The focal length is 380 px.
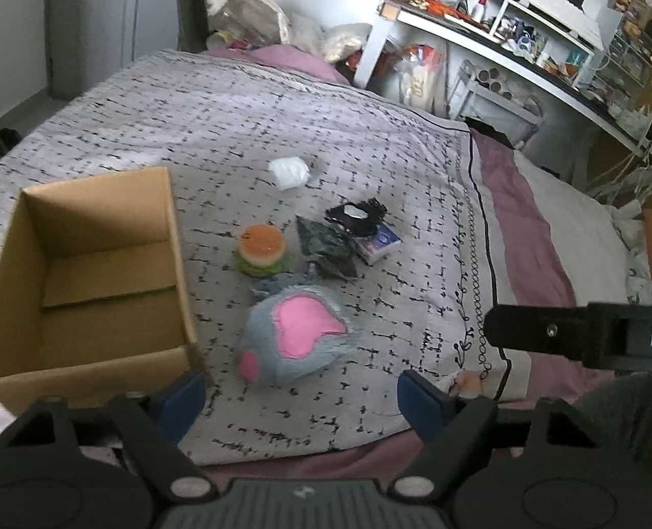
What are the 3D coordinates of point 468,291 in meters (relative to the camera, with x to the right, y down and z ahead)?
(0.179, 0.032, 0.455)

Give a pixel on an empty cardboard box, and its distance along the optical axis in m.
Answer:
(92, 271), 0.329 m

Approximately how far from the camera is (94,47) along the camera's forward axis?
119.5cm

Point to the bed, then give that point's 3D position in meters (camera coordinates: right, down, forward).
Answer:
(359, 112), at (0.067, -0.295, 0.702)

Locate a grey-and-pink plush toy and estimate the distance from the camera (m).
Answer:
(292,340), 0.265 m

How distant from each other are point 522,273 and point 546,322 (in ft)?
1.373

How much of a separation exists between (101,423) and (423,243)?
0.456 meters

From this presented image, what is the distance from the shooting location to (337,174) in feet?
1.733

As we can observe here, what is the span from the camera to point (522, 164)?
794mm

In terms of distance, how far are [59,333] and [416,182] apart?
0.519m

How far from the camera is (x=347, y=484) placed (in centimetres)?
5.9

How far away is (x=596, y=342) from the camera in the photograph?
10.5cm

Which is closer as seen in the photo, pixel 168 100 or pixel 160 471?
pixel 160 471

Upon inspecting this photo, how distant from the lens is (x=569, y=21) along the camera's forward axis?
749 mm

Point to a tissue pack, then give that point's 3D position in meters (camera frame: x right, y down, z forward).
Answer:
(379,244), at (0.059, -0.022, 0.419)

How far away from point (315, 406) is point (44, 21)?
1875mm

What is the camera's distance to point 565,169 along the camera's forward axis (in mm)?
1279

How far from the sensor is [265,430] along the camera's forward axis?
273 mm

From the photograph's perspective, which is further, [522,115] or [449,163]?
[522,115]

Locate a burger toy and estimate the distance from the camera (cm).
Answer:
(262,249), 36.3 cm

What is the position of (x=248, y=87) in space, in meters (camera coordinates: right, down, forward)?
(-0.146, -0.348, 0.680)

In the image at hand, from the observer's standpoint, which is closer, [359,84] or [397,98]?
[359,84]
